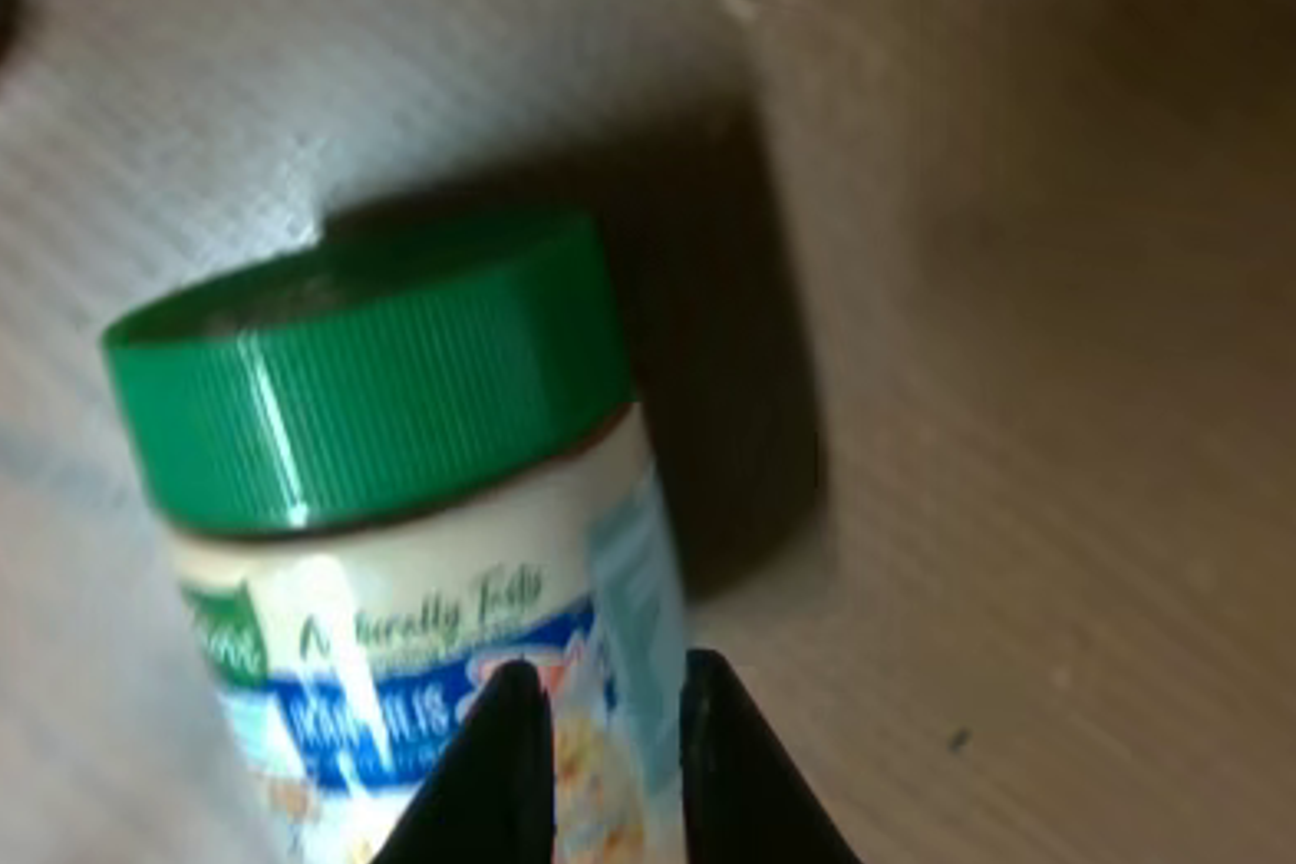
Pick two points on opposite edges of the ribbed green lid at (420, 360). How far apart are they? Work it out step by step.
Real span ~ 6.6 cm
Opposite edges: (135, 453), (612, 298)
Span in pixels = sqrt((612 - 135)**2 + (453 - 298)**2) = 502 px
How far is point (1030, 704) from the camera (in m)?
0.184
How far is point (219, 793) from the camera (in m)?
0.219
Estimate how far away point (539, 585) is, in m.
0.135
